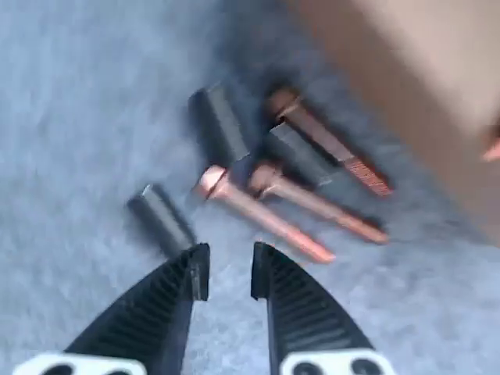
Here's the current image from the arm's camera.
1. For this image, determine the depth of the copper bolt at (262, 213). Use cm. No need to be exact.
It's 17 cm away.
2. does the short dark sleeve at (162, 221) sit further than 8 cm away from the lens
yes
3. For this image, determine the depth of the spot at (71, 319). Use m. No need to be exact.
It's about 0.18 m away.
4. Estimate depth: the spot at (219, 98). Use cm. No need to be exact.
It's 16 cm away.
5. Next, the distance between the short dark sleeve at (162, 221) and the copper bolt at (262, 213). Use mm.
Roughly 49 mm in a straight line.
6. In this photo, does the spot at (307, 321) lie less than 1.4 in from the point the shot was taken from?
no
